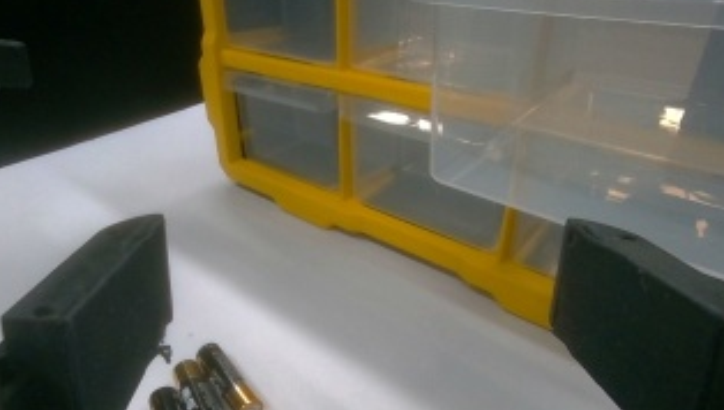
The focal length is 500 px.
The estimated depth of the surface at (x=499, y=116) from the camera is sixteen centimetres.
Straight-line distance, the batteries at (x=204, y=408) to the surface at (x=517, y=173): seventeen centimetres.
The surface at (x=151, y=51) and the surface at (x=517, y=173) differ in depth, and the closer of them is the surface at (x=517, y=173).
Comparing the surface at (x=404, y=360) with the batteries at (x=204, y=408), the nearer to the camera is the batteries at (x=204, y=408).
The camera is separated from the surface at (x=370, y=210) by thirty-six centimetres.
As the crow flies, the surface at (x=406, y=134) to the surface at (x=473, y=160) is twelve centimetres.
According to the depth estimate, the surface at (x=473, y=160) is seventeen centimetres from the camera.
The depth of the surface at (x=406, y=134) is twenty-nine centimetres.
